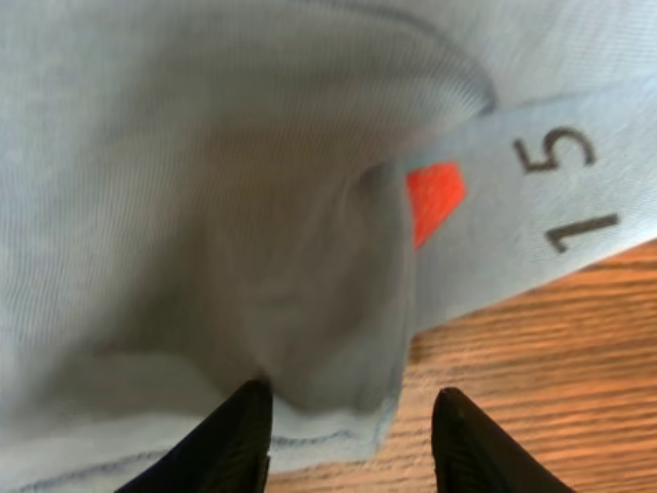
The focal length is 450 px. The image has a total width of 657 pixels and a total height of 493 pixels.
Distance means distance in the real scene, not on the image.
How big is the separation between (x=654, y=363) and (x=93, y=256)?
5.34 inches

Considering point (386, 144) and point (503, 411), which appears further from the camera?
point (503, 411)

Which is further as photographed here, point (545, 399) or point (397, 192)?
point (545, 399)

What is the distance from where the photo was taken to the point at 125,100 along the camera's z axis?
0.261 feet

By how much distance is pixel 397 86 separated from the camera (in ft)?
0.256

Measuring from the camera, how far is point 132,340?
100 millimetres

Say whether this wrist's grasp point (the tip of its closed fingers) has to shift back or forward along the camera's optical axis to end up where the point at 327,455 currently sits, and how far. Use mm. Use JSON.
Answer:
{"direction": "forward", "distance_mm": 18}

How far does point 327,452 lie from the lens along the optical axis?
11.3 cm

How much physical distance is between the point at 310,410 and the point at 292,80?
71 millimetres

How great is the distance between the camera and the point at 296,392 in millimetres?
100

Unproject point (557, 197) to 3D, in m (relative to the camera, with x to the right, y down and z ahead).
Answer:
(0.045, -0.010, 0.085)

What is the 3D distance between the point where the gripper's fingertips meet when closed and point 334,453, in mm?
27

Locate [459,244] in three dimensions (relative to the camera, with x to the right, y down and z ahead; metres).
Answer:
(0.027, 0.000, 0.089)

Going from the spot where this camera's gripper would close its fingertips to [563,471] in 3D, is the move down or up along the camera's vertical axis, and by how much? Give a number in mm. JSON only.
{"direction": "down", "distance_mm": 29}

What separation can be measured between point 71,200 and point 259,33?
47 mm

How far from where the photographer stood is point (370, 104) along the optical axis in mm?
80

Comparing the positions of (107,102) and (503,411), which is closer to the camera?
(107,102)

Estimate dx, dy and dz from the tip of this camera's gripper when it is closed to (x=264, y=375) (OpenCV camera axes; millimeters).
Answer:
(-19, -5, 4)

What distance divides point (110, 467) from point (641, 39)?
15.0 cm

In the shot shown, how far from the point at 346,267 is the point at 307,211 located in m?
0.014

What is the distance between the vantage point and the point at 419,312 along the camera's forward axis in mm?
95

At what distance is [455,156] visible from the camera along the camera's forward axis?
0.277 ft

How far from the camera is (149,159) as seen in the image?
0.276ft

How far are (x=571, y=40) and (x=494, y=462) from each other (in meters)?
0.070

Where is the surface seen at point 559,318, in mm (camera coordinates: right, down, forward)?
(57, 18, 105)
